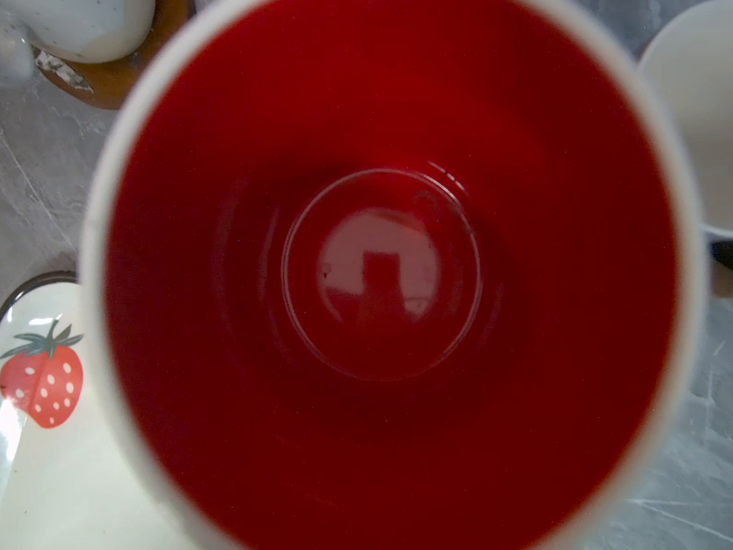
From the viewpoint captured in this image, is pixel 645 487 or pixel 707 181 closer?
pixel 707 181

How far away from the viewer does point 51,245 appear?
0.214 m

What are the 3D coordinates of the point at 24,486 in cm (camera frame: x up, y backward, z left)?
(-13.0, -21.1, 22.5)

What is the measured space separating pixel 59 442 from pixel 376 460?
0.253 metres

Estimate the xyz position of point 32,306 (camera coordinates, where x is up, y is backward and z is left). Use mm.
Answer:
(-19, -199, 211)

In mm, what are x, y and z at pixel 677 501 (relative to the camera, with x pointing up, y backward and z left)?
(-140, -205, -207)

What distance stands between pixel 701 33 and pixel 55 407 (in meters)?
0.395

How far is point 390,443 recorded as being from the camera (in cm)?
7.9

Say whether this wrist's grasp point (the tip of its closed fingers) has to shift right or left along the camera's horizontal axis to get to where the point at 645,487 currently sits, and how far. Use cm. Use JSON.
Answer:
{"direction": "right", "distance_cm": 18.5}

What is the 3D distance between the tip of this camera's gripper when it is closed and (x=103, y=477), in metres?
0.222

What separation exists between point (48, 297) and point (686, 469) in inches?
16.84

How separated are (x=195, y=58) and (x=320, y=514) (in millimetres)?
69

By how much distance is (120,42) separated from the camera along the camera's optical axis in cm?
18.3

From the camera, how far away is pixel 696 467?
0.204 metres

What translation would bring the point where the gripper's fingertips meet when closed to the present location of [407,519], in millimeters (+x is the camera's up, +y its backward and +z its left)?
(8, 41, -6)

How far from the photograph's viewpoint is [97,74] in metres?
0.201

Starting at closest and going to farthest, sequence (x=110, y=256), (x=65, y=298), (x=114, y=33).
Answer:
(x=110, y=256)
(x=114, y=33)
(x=65, y=298)

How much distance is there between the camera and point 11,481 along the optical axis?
0.691 feet

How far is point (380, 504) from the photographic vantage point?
5.8cm

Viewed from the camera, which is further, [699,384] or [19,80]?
[699,384]

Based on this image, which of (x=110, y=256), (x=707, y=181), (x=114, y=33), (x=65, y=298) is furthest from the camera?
(x=65, y=298)

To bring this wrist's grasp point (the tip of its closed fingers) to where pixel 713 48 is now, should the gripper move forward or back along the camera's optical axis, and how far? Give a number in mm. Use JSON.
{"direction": "forward", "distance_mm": 33}

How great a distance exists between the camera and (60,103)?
21.4cm

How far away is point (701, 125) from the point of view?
15.6 centimetres

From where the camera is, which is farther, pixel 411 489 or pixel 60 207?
pixel 60 207

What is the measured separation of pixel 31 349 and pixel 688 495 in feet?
1.447

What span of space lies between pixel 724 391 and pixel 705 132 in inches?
6.41
